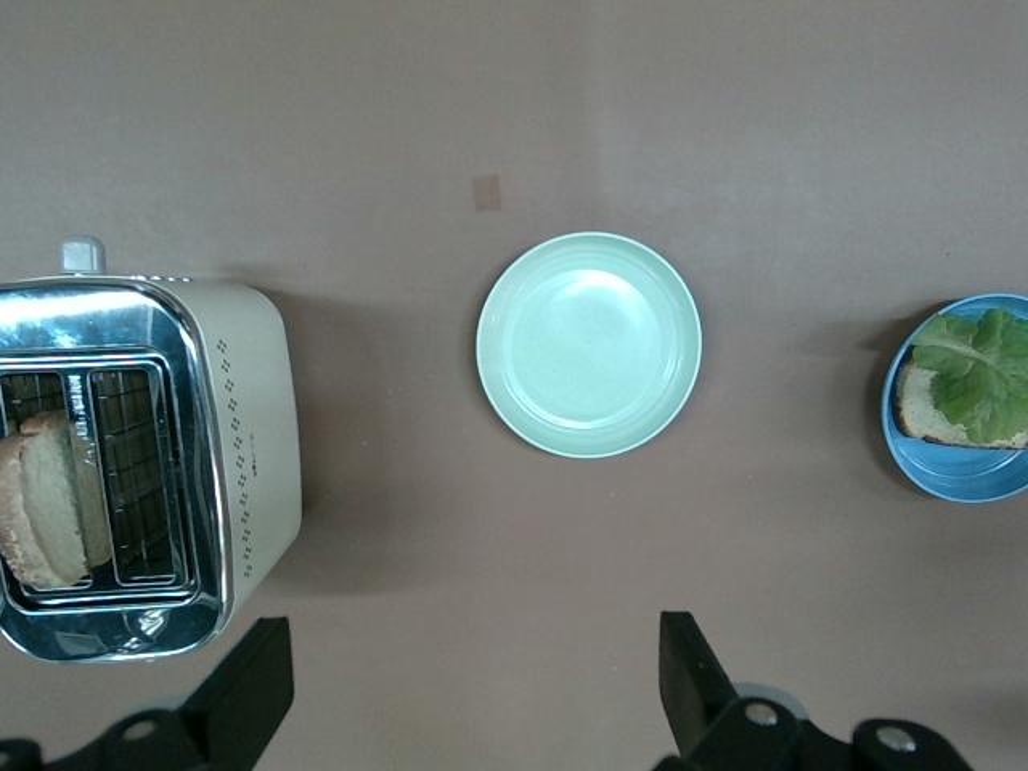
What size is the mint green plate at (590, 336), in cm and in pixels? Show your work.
Physical size: about 20.0 cm
Edges: (477, 345), (701, 345)
Size in pixels = 701 - 477 = 224 px
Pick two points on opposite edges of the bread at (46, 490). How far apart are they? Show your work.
Physical size: about 10.2 cm
Edges: (34, 418), (62, 585)
Size in pixels = sqrt((62 - 34)^2 + (585 - 418)^2) = 169 px
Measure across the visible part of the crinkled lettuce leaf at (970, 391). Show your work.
Physical size: about 11.2 cm
Edges: (970, 320), (970, 439)
Size in pixels = 439 - 320 = 119 px
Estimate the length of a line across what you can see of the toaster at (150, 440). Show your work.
Physical size: about 24.9 cm
Edges: (150, 277), (150, 657)
Size in pixels = 657 - 277 = 380 px
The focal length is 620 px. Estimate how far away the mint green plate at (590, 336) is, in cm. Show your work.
Distance from the camera = focal length * physical size / size in pixels = 620 * 20.0 / 224 = 55.4 cm
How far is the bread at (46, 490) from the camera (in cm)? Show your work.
Distance from the camera = focal length * physical size / size in pixels = 620 * 10.2 / 169 = 37.4 cm
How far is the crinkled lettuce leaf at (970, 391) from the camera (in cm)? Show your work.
Distance from the camera = focal length * physical size / size in pixels = 620 * 11.2 / 119 = 58.4 cm
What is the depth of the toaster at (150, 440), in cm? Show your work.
Distance from the camera = focal length * physical size / size in pixels = 620 * 24.9 / 380 = 40.6 cm
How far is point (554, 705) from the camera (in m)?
0.627
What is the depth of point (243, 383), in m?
0.434
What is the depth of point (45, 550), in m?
0.357
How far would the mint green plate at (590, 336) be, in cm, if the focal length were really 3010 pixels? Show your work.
Distance from the camera = focal length * physical size / size in pixels = 3010 * 20.0 / 224 = 268.8 cm
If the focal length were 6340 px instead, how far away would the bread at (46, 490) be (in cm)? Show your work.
Distance from the camera = focal length * physical size / size in pixels = 6340 * 10.2 / 169 = 382.7 cm
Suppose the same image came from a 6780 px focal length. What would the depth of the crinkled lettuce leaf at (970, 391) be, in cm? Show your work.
Distance from the camera = focal length * physical size / size in pixels = 6780 * 11.2 / 119 = 638.1 cm
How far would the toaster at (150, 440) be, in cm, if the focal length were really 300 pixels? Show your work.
Distance from the camera = focal length * physical size / size in pixels = 300 * 24.9 / 380 = 19.7 cm
